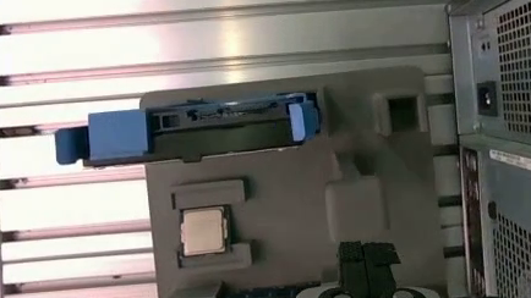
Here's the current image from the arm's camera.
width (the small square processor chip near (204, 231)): 3.4 cm
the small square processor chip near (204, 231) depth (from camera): 35.6 cm
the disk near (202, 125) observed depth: 22.2 cm
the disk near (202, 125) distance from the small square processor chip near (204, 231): 16.5 cm
